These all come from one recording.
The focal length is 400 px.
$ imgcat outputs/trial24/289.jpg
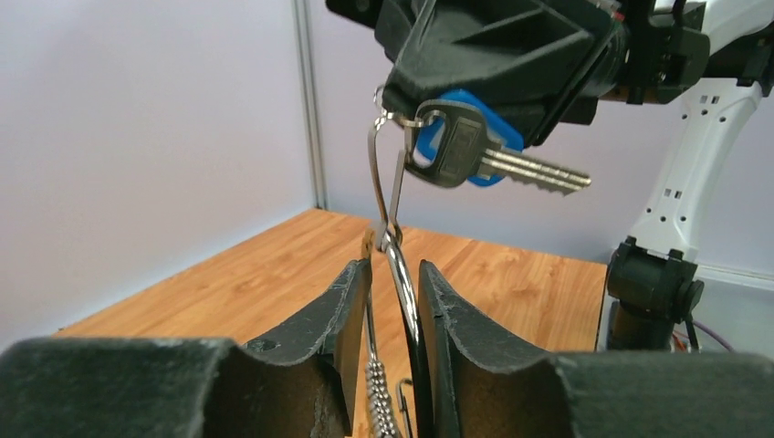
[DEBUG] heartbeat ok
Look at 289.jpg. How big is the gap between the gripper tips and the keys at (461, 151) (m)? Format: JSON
{"result_m": 0.058}

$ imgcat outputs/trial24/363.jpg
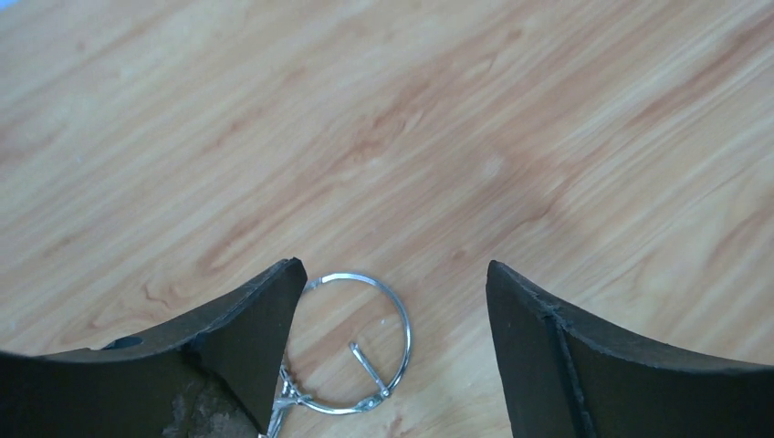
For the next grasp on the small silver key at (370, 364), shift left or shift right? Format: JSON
{"result": "left"}

